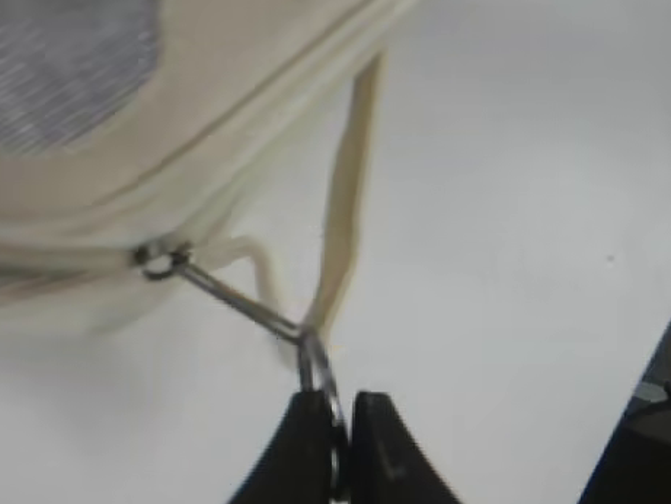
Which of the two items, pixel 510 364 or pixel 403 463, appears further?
pixel 510 364

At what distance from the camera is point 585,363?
0.267 meters

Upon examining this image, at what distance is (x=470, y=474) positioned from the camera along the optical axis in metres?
0.251

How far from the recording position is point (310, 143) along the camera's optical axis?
0.825ft

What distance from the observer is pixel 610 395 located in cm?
26.7

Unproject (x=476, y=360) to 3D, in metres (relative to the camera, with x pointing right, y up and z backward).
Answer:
(0.051, -0.039, -0.256)

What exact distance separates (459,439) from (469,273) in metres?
0.059

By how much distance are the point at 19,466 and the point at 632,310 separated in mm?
220

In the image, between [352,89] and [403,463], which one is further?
[352,89]

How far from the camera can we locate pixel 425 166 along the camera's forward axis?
260 mm

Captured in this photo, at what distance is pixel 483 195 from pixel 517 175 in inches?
0.63

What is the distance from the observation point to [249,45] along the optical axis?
9.54 inches

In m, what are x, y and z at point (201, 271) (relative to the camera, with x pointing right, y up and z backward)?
(-0.045, -0.007, -0.237)

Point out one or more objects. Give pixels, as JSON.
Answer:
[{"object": "zipper ring", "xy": [318, 361]}]

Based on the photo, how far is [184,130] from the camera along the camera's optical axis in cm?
23.4

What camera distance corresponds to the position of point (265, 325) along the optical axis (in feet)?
0.787

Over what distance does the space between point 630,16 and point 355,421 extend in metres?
0.245
